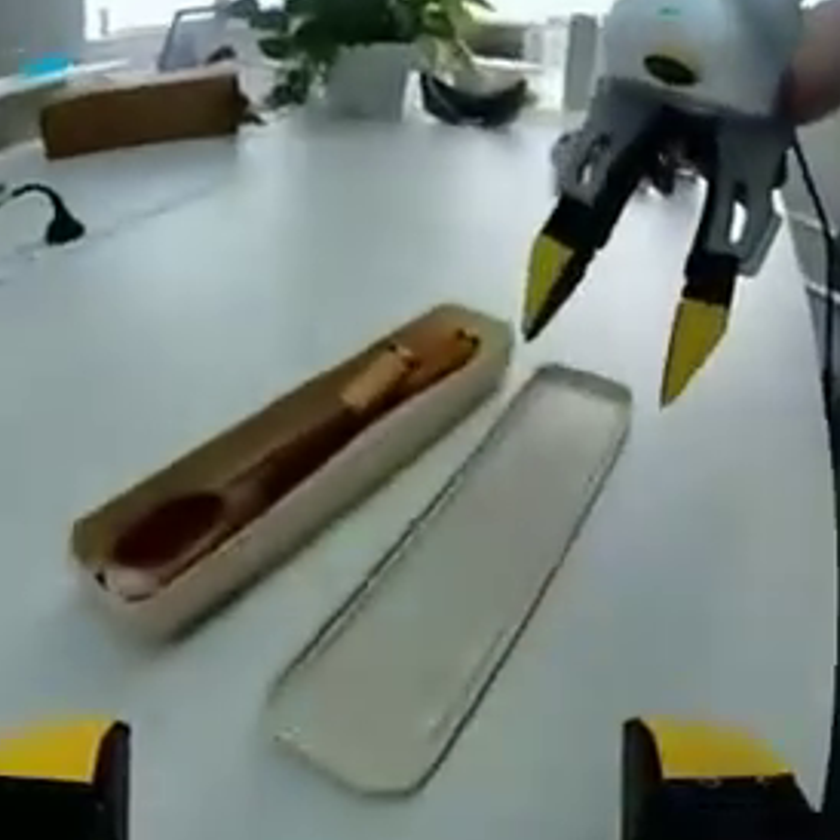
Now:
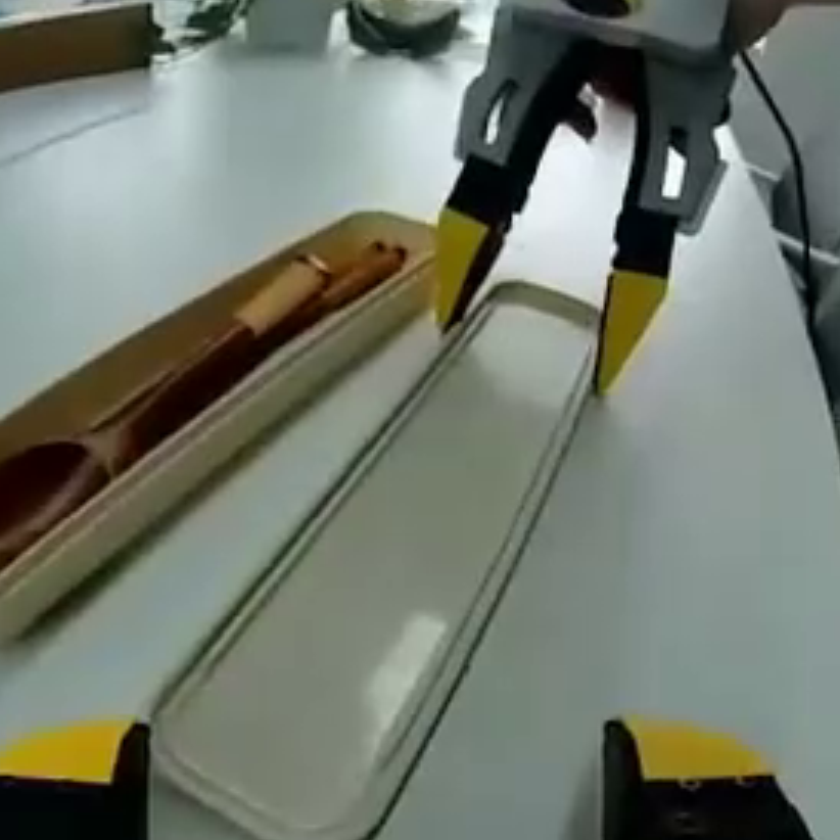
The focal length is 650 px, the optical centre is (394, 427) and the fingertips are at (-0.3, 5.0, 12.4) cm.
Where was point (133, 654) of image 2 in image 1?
[256, 654]
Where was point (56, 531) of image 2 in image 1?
[203, 562]
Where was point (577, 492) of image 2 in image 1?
[607, 528]
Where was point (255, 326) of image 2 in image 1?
[356, 404]
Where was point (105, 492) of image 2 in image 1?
[240, 534]
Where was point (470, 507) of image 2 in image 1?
[515, 546]
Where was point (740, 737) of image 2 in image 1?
[756, 736]
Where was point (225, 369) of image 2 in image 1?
[331, 439]
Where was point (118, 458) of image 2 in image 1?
[250, 507]
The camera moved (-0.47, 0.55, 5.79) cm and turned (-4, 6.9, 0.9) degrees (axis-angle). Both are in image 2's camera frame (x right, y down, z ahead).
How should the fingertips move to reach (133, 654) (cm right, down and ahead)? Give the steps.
In image 1: (256, 654)
Lens distortion: too large to triangulate
Depth ~ 14.2 cm
Right of the camera ~ -6.3 cm
Down from the camera ~ 5.5 cm
Offset = (right, down, depth) - fingertips = (-6.3, 5.5, 14.2) - (-0.3, 5.0, 12.4) = (-6.0, 0.5, 1.8) cm
Between the fingers? no
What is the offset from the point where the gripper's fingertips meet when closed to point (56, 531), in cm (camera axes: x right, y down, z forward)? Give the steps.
In image 1: (203, 562)
Lens distortion: too large to triangulate
Depth ~ 14.1 cm
Right of the camera ~ -8.2 cm
Down from the camera ~ 2.5 cm
Offset = (right, down, depth) - fingertips = (-8.2, 2.5, 14.1) - (-0.3, 5.0, 12.4) = (-7.9, -2.5, 1.7) cm
Between the fingers? no
